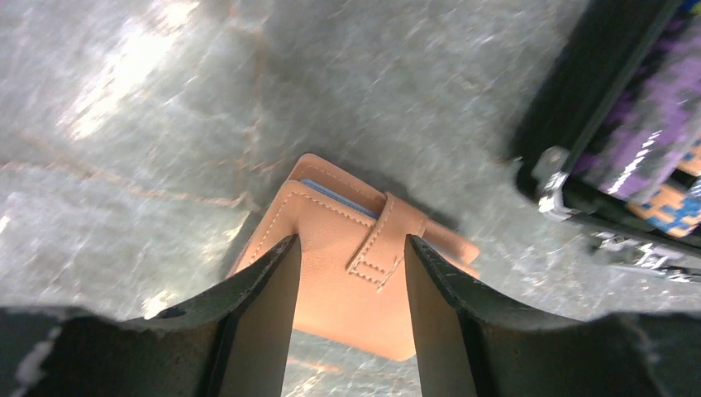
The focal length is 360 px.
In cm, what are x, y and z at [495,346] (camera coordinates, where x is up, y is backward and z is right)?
(-2.2, -5.3, 2.1)

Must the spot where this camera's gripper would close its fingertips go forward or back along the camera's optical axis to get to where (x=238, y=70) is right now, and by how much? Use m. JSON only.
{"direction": "back", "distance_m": 0.023}

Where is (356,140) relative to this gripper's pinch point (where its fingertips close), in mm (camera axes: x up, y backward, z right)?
(44, -2, 2)

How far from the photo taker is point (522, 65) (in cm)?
15.4

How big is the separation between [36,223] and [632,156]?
230 mm

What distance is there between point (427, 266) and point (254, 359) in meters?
0.05

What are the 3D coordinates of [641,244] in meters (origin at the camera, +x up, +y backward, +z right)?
(-0.022, -0.181, 0.145)

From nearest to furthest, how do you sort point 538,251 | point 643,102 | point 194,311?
point 194,311 → point 643,102 → point 538,251

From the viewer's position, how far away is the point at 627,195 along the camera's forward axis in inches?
5.64

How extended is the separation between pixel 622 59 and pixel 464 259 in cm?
10.7

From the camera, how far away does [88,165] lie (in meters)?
0.13

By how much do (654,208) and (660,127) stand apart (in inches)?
1.88

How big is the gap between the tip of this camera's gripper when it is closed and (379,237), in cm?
1.3

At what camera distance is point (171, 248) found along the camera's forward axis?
0.15m

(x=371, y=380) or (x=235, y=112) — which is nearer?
(x=235, y=112)

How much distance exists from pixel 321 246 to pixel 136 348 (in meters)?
0.11

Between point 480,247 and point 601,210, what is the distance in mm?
63

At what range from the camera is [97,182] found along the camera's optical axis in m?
0.13

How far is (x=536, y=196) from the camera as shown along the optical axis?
5.93 inches

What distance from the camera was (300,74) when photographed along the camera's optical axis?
13.3 cm

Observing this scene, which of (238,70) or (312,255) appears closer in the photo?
(238,70)

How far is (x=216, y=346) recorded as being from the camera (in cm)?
5.9

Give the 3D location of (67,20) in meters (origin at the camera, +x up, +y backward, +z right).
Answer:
(0.055, -0.108, -0.088)

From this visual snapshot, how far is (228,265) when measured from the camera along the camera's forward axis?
165 millimetres

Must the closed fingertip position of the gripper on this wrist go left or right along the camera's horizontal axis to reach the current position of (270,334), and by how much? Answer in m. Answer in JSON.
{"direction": "left", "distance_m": 0.020}

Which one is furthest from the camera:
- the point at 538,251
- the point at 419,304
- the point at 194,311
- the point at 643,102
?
the point at 538,251

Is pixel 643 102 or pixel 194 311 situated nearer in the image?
pixel 194 311
